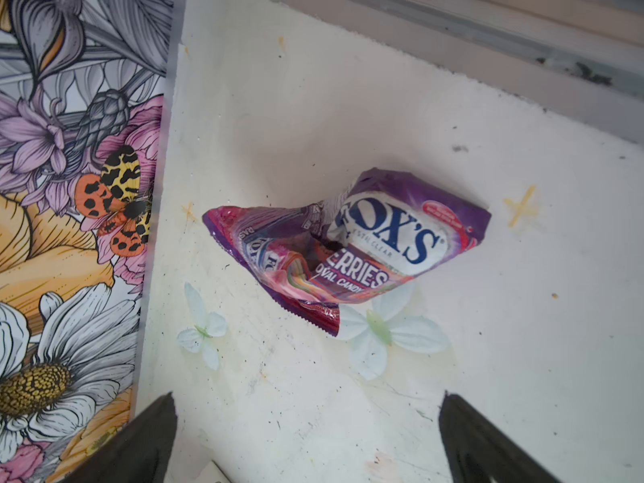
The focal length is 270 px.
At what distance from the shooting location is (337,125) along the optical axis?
208mm

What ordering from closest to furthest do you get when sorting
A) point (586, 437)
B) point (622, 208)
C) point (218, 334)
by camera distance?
1. point (622, 208)
2. point (586, 437)
3. point (218, 334)

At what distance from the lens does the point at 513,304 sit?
0.177 meters

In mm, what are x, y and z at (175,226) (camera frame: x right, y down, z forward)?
(-181, -16, 325)

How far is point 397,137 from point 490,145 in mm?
54

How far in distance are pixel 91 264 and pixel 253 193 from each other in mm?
258

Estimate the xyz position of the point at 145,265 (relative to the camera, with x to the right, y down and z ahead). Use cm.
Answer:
(-27.9, 3.7, 41.1)

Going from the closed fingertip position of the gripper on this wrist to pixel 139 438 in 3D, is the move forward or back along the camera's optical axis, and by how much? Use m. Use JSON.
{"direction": "back", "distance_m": 0.023}

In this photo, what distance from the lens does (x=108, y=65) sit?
0.858 ft

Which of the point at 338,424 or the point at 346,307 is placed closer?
the point at 346,307

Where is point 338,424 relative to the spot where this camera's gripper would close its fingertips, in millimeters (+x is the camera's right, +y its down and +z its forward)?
(22, 117, 173)

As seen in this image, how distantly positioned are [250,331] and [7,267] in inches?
10.22

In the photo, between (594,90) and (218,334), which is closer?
(594,90)

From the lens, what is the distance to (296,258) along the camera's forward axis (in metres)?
0.152

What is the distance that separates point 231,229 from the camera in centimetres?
17.9

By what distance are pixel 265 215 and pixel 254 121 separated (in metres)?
0.103

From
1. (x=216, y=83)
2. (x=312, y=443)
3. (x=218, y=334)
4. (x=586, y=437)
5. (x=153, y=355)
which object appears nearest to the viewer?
(x=586, y=437)

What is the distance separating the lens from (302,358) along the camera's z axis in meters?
0.270

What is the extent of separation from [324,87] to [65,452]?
72.7cm

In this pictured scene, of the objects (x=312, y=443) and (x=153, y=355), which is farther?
(x=153, y=355)

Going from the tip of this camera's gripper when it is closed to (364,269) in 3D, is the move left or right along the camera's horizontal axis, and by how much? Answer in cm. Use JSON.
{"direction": "right", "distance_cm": 2.9}

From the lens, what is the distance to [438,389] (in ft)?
0.688

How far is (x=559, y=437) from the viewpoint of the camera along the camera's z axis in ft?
0.585

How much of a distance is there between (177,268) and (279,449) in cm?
24.7

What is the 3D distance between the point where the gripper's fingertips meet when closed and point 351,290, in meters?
0.073

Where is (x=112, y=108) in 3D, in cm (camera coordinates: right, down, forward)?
(-22.1, -13.1, 28.1)

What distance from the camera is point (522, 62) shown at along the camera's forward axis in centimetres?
16.7
